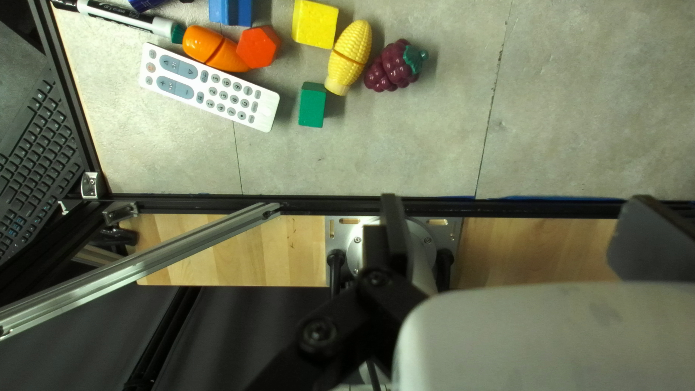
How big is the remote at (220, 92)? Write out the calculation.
Real span ~ 14.9 cm
Edge pixels: (141, 63), (275, 113)
Apparent span = sqrt((275 - 141)**2 + (113 - 63)**2) = 143 px
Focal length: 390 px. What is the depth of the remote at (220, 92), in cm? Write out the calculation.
Distance = focal length * real span / apparent span = 390 * 14.9 / 143 = 40.6 cm
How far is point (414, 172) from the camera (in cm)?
49.5
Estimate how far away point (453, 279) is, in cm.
58.1
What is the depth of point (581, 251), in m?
0.558
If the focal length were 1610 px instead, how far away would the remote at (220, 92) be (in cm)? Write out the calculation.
Distance = focal length * real span / apparent span = 1610 * 14.9 / 143 = 167.8 cm
